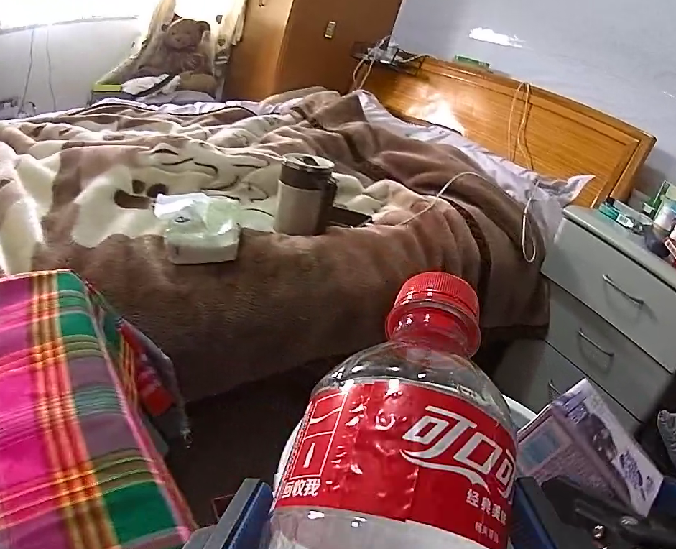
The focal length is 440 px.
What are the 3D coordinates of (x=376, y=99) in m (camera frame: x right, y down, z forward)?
(0.155, -0.818, 1.936)

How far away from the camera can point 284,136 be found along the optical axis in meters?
1.13

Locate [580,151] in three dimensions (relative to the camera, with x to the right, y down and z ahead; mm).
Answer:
(700, -407, 1158)

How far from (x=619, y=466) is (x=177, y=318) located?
49.4 centimetres

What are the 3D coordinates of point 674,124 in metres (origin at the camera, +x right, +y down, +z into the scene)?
(0.948, -0.512, 0.981)

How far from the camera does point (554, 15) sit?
1284mm

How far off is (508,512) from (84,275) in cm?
55.7

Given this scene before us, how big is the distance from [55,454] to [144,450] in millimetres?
61

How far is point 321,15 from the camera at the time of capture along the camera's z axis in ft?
6.00

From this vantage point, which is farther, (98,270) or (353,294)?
(353,294)

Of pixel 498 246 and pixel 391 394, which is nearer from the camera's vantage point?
pixel 391 394

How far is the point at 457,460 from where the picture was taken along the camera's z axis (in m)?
0.09

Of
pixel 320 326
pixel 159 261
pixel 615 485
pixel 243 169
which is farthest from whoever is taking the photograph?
pixel 243 169

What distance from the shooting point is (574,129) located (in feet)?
3.85

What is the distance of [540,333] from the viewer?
3.032 ft

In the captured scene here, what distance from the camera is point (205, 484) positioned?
1.790ft

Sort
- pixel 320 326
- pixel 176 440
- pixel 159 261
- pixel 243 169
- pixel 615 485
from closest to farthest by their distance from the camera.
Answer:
pixel 615 485 < pixel 176 440 < pixel 159 261 < pixel 320 326 < pixel 243 169

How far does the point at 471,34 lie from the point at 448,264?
136.8 cm

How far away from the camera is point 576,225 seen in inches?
32.41

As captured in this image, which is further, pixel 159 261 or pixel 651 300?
pixel 651 300

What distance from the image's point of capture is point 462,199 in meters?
0.96

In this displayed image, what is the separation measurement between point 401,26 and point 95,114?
147.9 centimetres

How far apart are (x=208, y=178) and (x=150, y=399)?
0.45 meters
